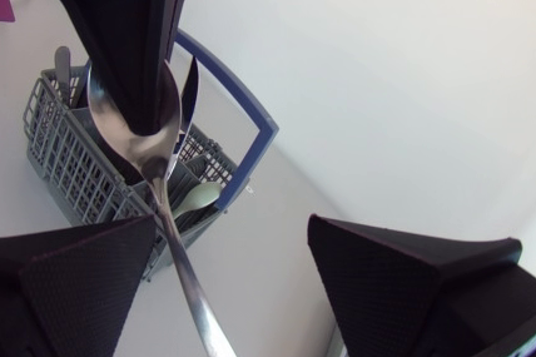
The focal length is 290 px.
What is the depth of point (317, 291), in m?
0.423
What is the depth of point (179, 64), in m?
0.843
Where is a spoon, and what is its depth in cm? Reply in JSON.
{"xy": [203, 194], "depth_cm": 25.2}
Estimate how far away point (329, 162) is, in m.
0.738
